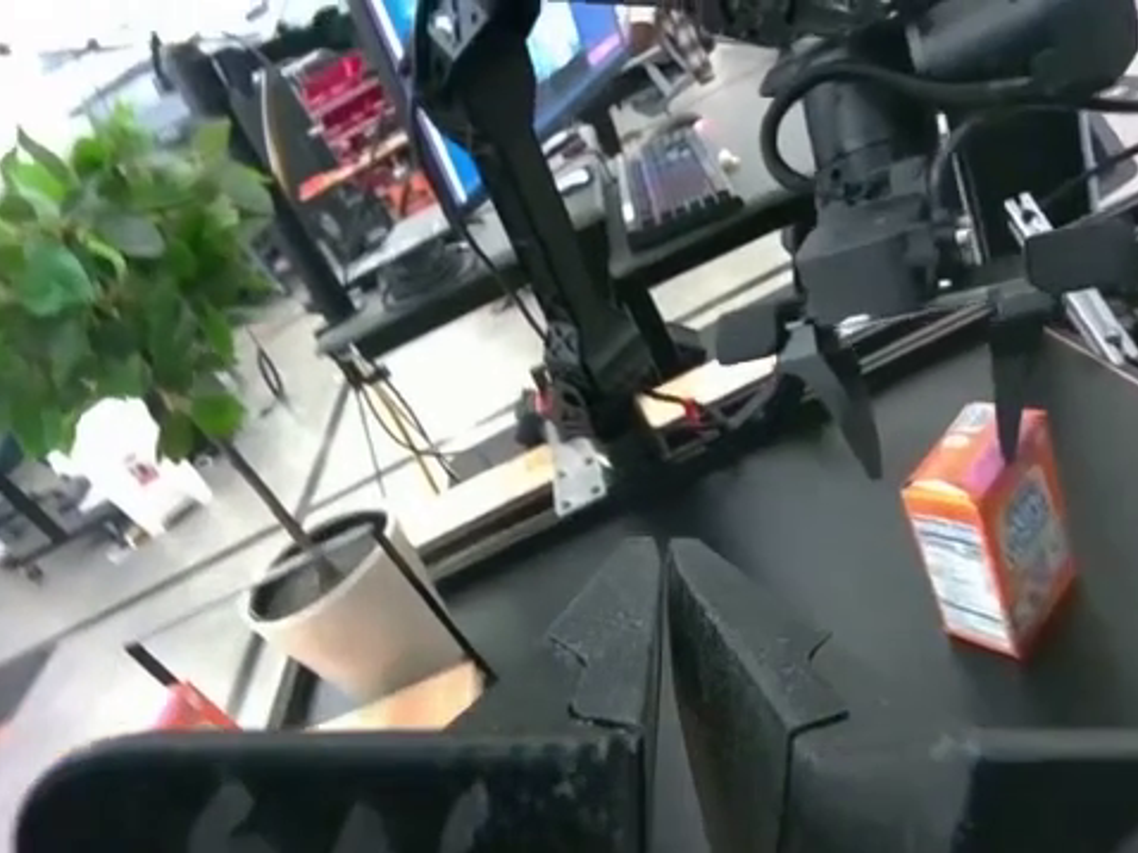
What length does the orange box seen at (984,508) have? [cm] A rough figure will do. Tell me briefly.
That's around 14 centimetres.

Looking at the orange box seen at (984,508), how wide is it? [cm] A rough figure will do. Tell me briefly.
Best guess: 8 centimetres.

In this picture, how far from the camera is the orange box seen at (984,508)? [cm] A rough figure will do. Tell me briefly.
Roughly 37 centimetres from the viewpoint.

